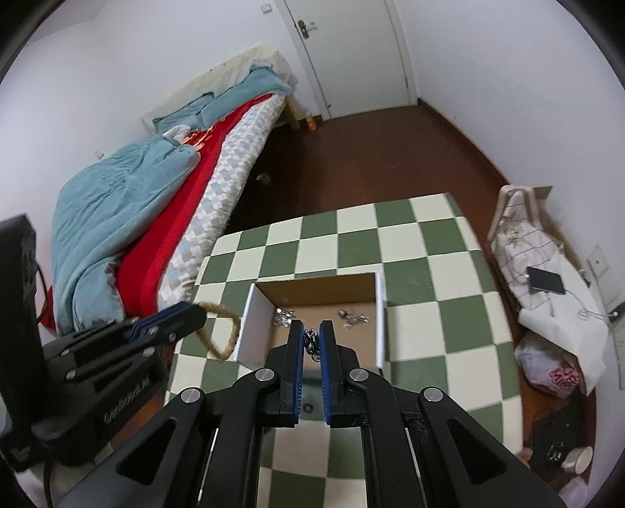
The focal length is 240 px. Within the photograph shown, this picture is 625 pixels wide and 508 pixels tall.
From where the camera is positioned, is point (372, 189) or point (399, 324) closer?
point (399, 324)

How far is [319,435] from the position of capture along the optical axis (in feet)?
0.79

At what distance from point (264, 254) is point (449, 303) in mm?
332

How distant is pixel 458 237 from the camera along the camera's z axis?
339mm

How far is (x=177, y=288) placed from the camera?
0.48m

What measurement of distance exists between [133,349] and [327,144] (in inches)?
68.90

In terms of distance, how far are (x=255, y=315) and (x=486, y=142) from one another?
1.32 m

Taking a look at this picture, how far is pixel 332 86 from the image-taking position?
5.313 ft

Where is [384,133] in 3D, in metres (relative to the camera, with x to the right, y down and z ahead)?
(0.517, -0.934, 1.459)

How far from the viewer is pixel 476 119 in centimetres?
87.2

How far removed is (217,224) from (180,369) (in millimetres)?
405

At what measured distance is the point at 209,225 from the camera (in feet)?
2.00

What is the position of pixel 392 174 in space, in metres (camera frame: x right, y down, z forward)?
(0.427, -0.481, 1.154)

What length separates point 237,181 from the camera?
29.81 inches

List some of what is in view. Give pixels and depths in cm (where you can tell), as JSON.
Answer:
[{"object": "box", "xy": [381, 316], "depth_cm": 24.1}, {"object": "silver chain bracelet", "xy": [311, 344]}, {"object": "small ring", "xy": [307, 408]}]

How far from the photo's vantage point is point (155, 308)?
1.454 ft

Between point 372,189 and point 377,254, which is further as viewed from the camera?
point 372,189

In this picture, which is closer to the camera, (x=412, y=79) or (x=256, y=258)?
(x=256, y=258)
